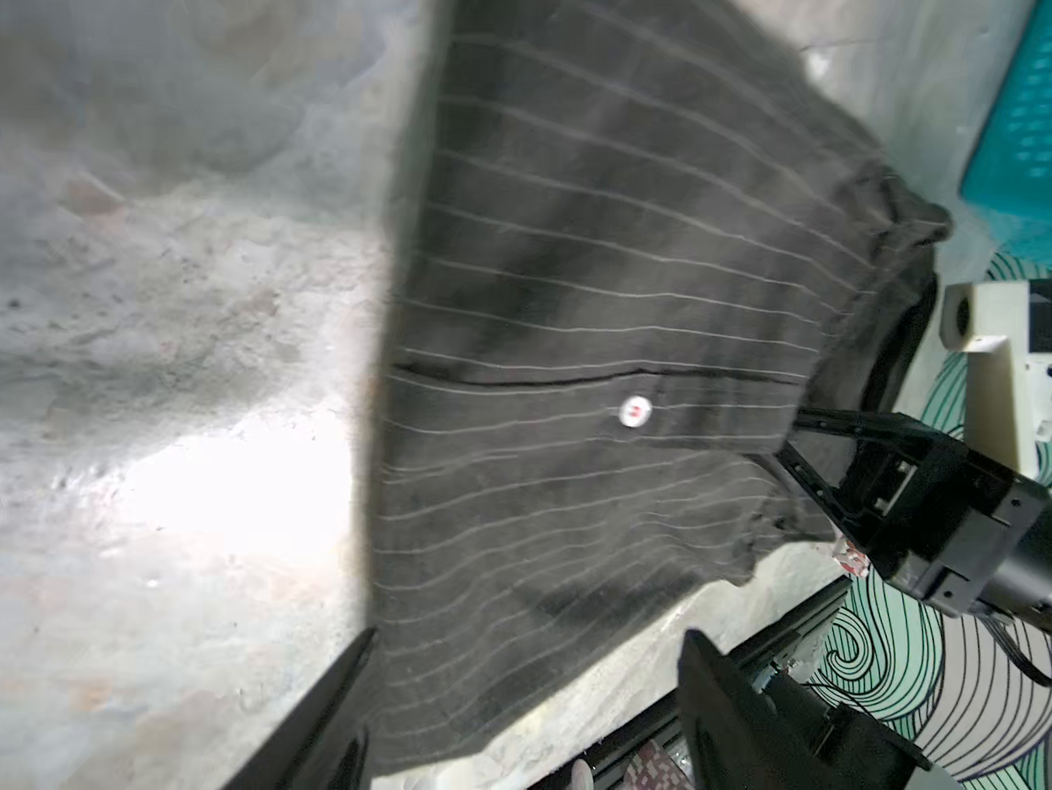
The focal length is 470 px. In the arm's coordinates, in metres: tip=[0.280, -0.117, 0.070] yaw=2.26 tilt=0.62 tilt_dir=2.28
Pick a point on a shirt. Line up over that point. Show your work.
Shirt: at (673, 237)
Going straight down, the gripper lands at: (407, 487)
Offset right in the picture ≈ 0.081 m
Offset up in the picture ≈ 0.061 m
Picture right, in the arm's axes = (cos(yaw), sin(yaw)) = (cos(2.26), sin(2.26)) = (-0.636, 0.772)
Picture up, in the arm's axes = (-sin(yaw), cos(yaw)) = (-0.772, -0.636)
Move = offset right × picture right + offset up × picture up = 0.081 × (-0.636, 0.772) + 0.061 × (-0.772, -0.636) = (-0.099, 0.024) m
New position = tip + move = (0.280, -0.117) + (-0.099, 0.024) = (0.181, -0.093) m
Length of the move = √((-0.099)² + 0.024²) = 0.102 m
Lined up already (within 0.02 m)? 0.102 ≥ 0.02, so no
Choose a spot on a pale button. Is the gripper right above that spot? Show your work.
Pale button: at (635, 410)
Going straight down, the gripper lands at: (407, 487)
Offset right in the picture ≈ 0.078 m
Offset up in the picture ≈ 0.005 m
Picture right, in the arm's axes = (cos(yaw), sin(yaw)) = (cos(2.26), sin(2.26)) = (-0.636, 0.772)
Picture up, in the arm's axes = (-sin(yaw), cos(yaw)) = (-0.772, -0.636)
Move = offset right × picture right + offset up × picture up = 0.078 × (-0.636, 0.772) + 0.005 × (-0.772, -0.636) = (-0.053, 0.057) m
New position = tip + move = (0.280, -0.117) + (-0.053, 0.057) = (0.227, -0.060) m
Length of the move = √((-0.053)² + 0.057²) = 0.078 m
Lined up (within 0.02 m)? 0.078 ≥ 0.02, so no
